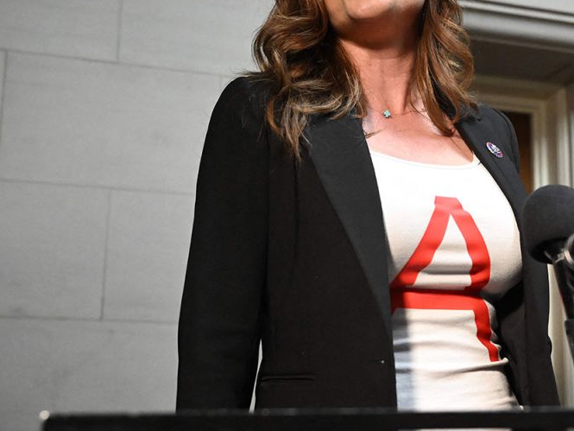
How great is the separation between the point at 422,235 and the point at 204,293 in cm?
30

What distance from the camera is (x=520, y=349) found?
1396 millimetres

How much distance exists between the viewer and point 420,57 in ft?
5.50

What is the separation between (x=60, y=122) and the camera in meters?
2.99

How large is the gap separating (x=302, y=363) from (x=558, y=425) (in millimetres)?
590

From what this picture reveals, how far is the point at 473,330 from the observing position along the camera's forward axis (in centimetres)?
135

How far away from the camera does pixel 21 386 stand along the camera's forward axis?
2.82 metres

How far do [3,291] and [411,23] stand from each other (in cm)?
164

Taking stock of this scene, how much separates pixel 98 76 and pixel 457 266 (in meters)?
1.94

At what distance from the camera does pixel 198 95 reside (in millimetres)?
3117

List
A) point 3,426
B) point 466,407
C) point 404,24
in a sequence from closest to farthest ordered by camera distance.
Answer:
point 466,407 → point 404,24 → point 3,426

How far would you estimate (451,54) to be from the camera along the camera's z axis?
171 centimetres

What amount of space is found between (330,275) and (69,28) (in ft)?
6.57

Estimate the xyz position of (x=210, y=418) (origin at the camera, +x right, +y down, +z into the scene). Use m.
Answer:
(-0.05, 0.14, 0.70)

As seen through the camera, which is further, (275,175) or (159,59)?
(159,59)

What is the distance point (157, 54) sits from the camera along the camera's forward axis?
3102 millimetres

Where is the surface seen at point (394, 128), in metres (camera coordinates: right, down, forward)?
(0.17, -0.14, 1.54)

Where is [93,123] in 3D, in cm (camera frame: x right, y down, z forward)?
(-57, -28, 301)

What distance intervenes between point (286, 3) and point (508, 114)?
2616mm

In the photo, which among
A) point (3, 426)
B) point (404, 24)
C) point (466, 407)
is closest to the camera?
point (466, 407)

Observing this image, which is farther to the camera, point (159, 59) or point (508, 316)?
point (159, 59)

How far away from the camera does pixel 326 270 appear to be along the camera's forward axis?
1292 millimetres
